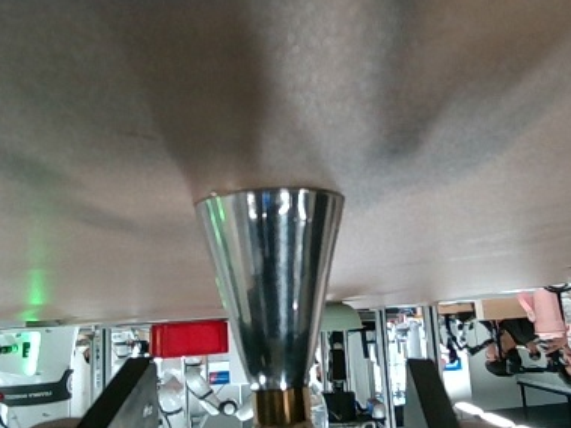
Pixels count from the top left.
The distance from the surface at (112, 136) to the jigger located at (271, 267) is 5.7 cm.
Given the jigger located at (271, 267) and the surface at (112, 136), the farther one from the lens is the jigger located at (271, 267).
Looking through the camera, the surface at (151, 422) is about 15.9 cm away.
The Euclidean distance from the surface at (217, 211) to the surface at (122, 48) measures 7.8 cm.
